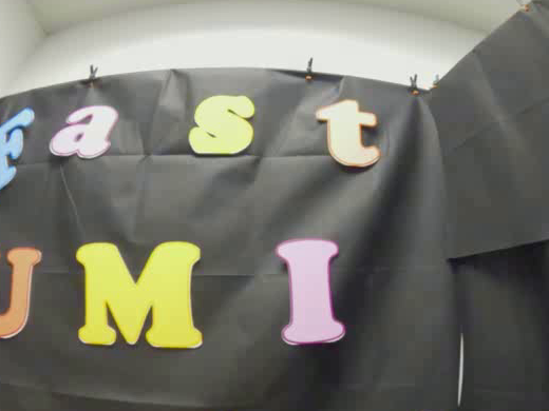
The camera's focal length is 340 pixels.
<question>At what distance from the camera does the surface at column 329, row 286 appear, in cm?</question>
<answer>About 87.5 cm.</answer>
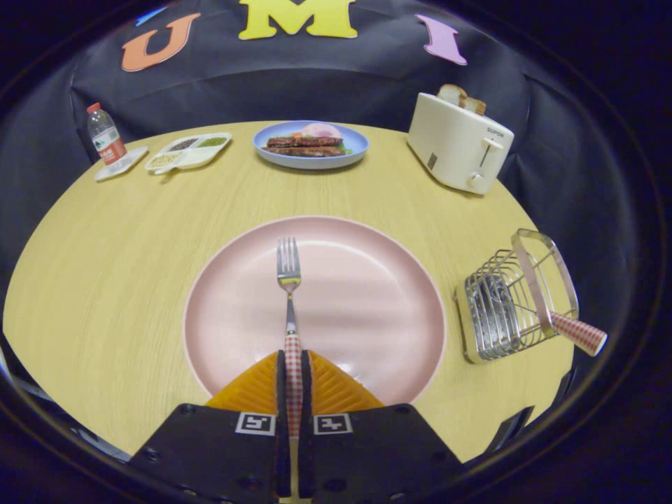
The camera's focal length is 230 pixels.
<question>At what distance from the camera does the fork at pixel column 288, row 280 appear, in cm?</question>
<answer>About 18.3 cm.</answer>
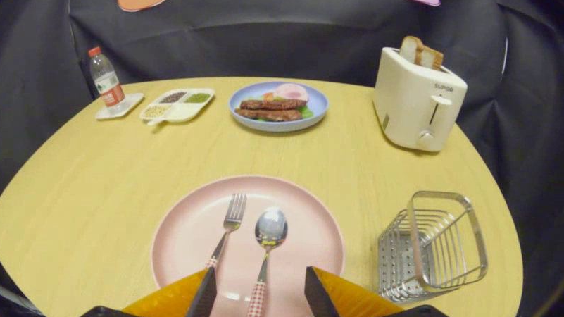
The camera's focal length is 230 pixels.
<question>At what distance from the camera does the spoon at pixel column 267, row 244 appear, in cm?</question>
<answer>About 22.1 cm.</answer>
